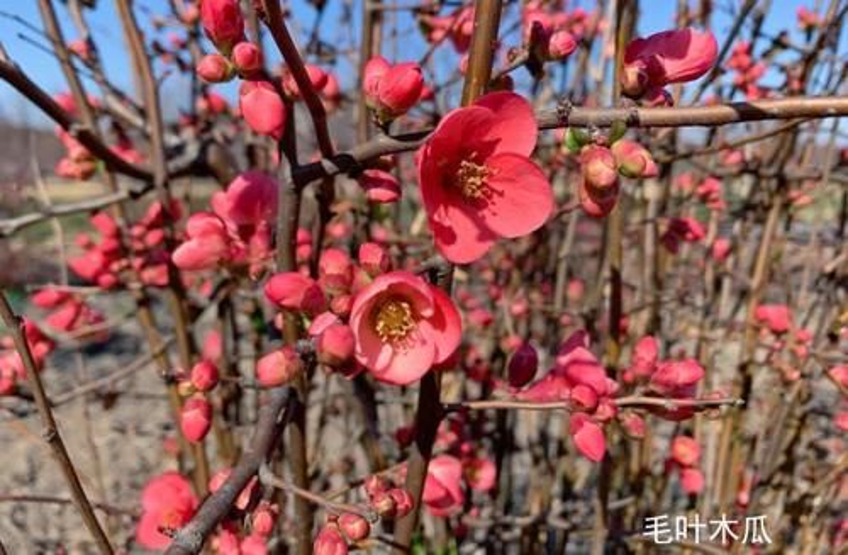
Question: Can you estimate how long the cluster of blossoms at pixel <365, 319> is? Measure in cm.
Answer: About 4.5 cm.

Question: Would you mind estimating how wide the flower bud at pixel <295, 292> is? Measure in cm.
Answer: About 0.9 cm.

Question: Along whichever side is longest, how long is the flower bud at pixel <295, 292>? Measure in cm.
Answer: About 1.5 cm.

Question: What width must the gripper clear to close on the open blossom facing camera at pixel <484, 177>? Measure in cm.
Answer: About 4.0 cm.

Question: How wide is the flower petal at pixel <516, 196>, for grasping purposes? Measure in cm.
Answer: About 1.9 cm.

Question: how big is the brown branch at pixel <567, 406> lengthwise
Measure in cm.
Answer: About 7.3 cm.

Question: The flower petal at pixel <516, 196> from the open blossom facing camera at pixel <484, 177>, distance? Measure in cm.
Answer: About 1.1 cm.

